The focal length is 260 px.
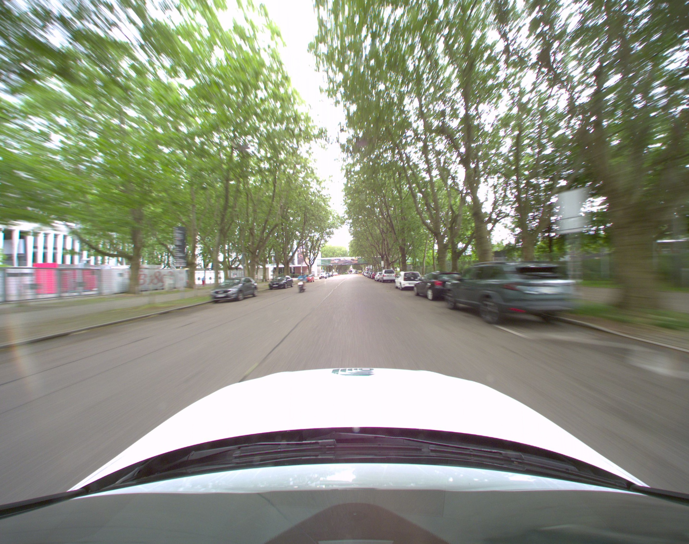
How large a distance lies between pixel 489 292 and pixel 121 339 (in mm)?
10026

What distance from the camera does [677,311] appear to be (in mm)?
6764

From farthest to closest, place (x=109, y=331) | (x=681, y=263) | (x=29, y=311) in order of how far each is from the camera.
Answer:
(x=29, y=311) → (x=681, y=263) → (x=109, y=331)

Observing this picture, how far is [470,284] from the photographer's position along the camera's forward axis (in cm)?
813

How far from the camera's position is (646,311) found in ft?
20.4

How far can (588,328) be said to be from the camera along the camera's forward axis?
6165mm

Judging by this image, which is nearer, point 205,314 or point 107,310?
point 205,314

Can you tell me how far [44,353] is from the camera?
5.99 meters

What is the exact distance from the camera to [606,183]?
6.44m

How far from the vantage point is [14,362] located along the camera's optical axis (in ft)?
17.4

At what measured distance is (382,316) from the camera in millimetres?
8331

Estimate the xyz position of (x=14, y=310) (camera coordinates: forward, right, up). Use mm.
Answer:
(13407, -17402, -2034)

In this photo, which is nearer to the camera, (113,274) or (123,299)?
(123,299)

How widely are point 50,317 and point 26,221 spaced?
4.12 meters

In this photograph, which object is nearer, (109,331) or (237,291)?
(109,331)

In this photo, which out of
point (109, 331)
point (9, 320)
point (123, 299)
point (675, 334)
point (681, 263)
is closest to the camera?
point (675, 334)

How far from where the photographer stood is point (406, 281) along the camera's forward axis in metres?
19.4

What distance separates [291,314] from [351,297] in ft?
17.9

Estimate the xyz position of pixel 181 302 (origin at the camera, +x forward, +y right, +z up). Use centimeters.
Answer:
(1606, -1047, -197)

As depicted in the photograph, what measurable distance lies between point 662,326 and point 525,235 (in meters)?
17.3

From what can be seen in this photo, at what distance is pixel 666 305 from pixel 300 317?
11061 millimetres

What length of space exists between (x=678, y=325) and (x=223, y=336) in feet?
33.5

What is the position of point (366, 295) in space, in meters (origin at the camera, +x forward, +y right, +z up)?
(15.53, 1.04, -1.48)
